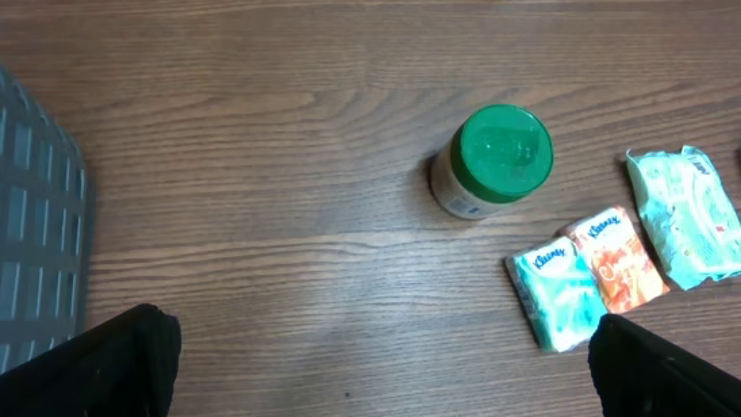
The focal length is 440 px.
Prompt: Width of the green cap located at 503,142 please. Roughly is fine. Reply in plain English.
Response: The width of the green cap located at 503,142 is 3 inches.

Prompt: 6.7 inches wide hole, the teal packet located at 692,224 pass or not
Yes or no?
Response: yes

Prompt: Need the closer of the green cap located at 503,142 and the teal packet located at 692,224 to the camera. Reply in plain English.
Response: Comparing the green cap located at 503,142 with the teal packet located at 692,224, the nearer to the camera is the green cap.

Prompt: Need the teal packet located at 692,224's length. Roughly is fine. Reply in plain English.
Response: The estimated length of the teal packet located at 692,224 is 4 inches.

